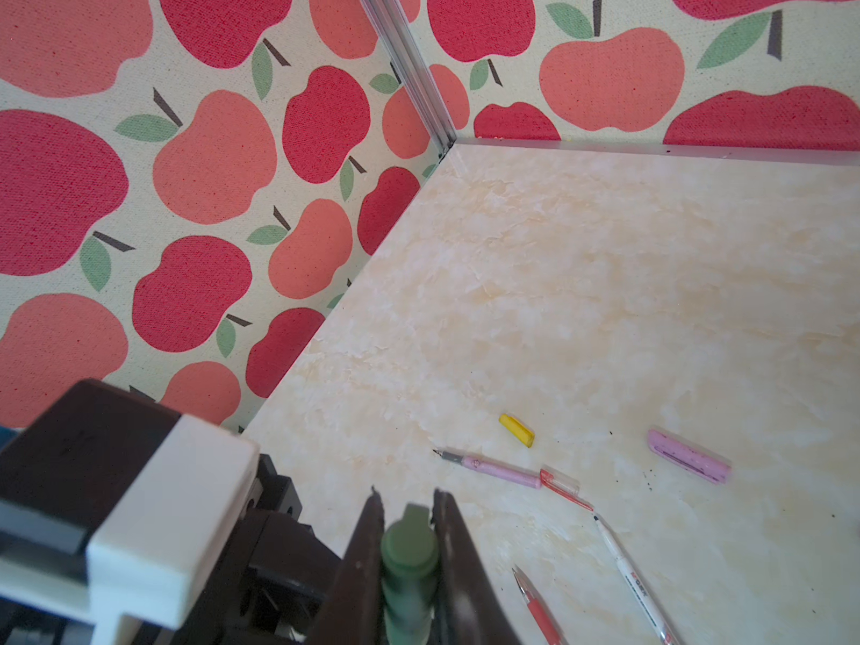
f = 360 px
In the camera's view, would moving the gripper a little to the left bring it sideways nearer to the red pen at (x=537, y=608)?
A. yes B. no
B.
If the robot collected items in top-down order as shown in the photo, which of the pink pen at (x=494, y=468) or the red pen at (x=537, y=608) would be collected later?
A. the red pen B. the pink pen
A.
